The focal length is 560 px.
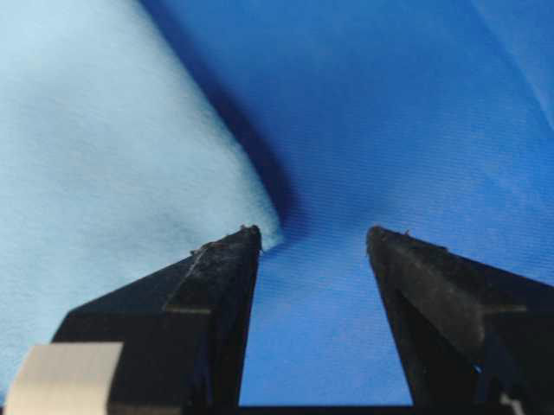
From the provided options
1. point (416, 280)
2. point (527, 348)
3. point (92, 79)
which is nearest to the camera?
point (527, 348)

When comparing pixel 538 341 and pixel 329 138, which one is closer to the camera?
pixel 538 341

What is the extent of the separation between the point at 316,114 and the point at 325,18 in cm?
3.8

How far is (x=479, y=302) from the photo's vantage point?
0.305 ft

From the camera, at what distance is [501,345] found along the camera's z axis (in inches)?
3.25

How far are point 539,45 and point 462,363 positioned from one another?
0.513 ft

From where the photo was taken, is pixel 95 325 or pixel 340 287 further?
pixel 340 287

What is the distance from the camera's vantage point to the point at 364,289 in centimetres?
22.8

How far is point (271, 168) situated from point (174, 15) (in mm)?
72

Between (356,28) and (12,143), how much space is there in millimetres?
142

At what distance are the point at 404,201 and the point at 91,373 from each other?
0.560ft

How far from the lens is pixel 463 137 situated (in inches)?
8.81

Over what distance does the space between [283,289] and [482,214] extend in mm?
85

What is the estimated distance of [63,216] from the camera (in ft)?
0.74

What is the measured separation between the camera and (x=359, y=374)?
0.753 ft

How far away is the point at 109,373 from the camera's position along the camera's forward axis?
7.6cm

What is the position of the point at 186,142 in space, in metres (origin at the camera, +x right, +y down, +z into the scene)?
(-0.035, -0.029, 0.224)

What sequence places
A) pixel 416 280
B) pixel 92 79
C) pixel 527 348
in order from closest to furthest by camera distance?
pixel 527 348
pixel 416 280
pixel 92 79

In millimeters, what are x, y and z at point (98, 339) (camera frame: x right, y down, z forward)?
(-24, 17, 78)

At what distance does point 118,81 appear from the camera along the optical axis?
0.22 m

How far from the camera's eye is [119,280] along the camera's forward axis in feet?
0.75

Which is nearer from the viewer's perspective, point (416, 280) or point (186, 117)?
point (416, 280)

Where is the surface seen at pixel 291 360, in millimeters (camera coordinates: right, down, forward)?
(7, 59, 229)
